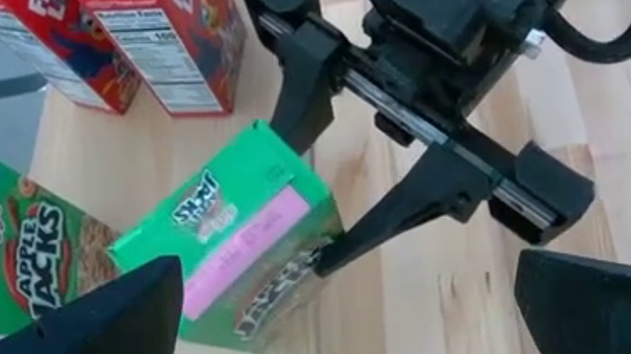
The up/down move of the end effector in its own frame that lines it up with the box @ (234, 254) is 3 centimeters down.
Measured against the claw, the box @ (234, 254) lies left.
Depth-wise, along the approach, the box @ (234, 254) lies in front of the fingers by 7 centimeters.
